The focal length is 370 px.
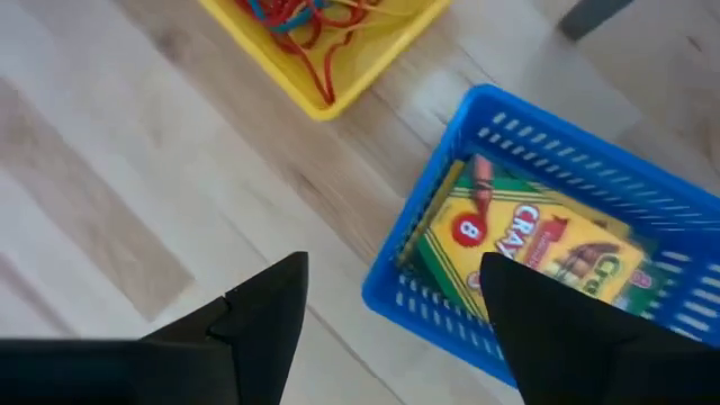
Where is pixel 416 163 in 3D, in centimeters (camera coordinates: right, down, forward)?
(3.4, -2.4, 22.0)

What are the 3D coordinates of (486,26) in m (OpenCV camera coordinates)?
(0.073, -0.104, 0.212)

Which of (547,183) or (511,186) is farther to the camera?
(547,183)

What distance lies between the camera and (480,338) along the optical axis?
18.1cm

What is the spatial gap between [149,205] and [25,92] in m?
0.115

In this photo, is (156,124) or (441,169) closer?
(441,169)

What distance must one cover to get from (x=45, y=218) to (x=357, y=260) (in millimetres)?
215

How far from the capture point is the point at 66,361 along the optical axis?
3.5 centimetres

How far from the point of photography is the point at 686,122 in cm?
20.4

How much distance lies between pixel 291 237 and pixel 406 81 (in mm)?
119

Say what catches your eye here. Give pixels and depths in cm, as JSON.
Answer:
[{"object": "yellow tray", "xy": [321, 68], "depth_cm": 21.9}, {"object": "yellow-and-green crayon box", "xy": [529, 243], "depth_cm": 18.1}, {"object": "blue tray", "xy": [449, 308], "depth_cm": 19.4}]

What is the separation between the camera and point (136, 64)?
23.6 centimetres

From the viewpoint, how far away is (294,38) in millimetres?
214

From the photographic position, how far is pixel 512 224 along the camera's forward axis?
0.595 feet

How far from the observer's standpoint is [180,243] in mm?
238

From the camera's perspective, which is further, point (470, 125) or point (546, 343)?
point (470, 125)

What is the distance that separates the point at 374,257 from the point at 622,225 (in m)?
0.138

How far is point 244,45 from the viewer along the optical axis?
0.550ft
